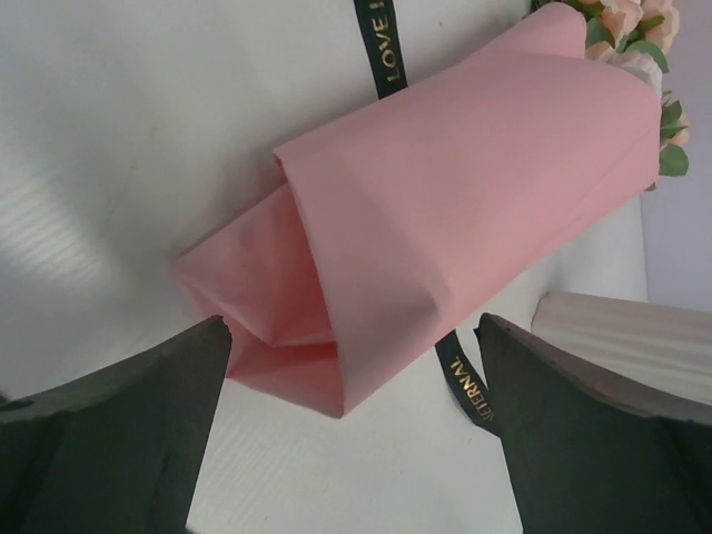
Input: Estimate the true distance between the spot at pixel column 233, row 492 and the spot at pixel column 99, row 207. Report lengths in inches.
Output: About 5.7 in.
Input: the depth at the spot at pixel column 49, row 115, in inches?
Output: About 5.6 in.
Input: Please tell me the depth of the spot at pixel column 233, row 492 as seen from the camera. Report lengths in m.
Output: About 0.209 m.
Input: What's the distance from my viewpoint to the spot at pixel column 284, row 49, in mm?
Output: About 202 mm.
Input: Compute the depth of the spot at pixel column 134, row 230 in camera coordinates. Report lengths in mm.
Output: About 164 mm.
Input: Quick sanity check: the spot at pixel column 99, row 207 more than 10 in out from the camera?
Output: Nope.
